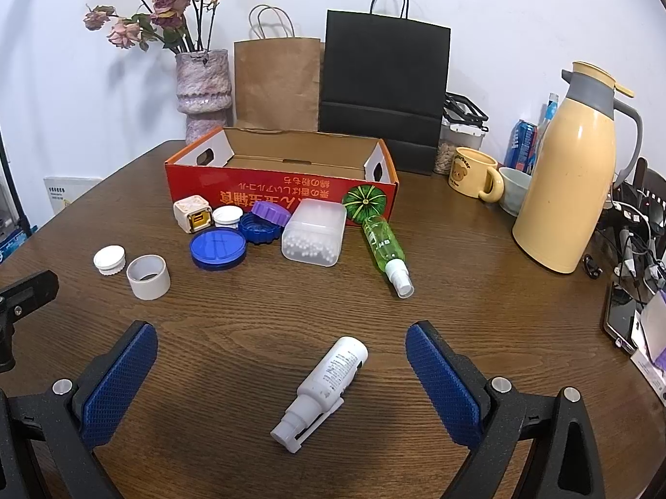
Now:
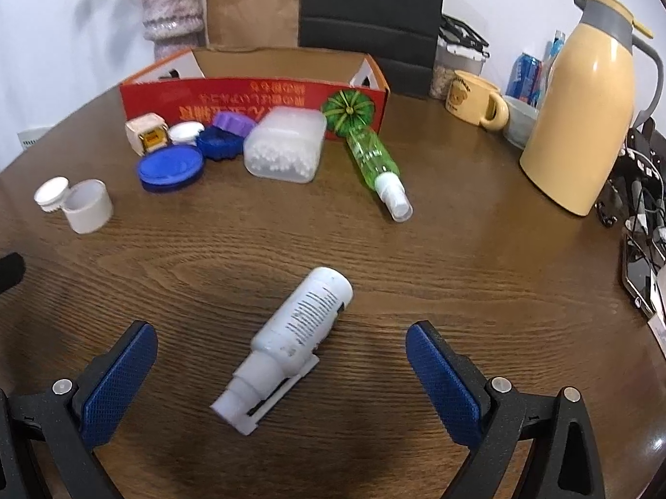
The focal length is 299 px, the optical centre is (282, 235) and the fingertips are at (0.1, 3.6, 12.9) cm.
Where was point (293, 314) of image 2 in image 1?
[327, 369]
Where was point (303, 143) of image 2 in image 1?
[329, 236]
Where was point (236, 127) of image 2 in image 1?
[273, 217]
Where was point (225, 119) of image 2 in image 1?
[263, 209]
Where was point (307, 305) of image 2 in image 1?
[337, 363]
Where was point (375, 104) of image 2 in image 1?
[386, 196]
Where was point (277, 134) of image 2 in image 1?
[307, 228]
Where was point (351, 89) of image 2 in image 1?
[368, 183]
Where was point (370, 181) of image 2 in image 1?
[381, 265]
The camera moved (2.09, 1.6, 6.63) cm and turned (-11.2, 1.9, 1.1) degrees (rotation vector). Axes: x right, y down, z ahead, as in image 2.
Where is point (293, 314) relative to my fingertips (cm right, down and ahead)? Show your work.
In image 1: (327, 369)
Lens distortion: too large to triangulate
Depth ≈ 14.1 cm
Right of the camera = (x − centre x) × depth ÷ focal length = (293 − 282) × 14.1 ÷ 299 = 0.5 cm
Down from the camera = (y − centre y) × depth ÷ focal length = (314 − 235) × 14.1 ÷ 299 = 3.7 cm
From the fingertips = (right, down, depth) − fingertips = (0.5, 3.7, 14.1) − (0.1, 3.6, 12.9) = (0.4, 0.1, 1.2) cm
Between the fingers? maybe
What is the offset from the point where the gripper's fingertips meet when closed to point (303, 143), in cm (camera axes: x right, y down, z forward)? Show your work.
In image 1: (329, 236)
Lens distortion: too large to triangulate
Depth ≈ 24.3 cm
Right of the camera ≈ 1.8 cm
Down from the camera ≈ -7.7 cm
From the fingertips = (right, down, depth) − fingertips = (1.8, -7.7, 24.3) − (0.1, 3.6, 12.9) = (1.7, -11.3, 11.4) cm
Between the fingers? no
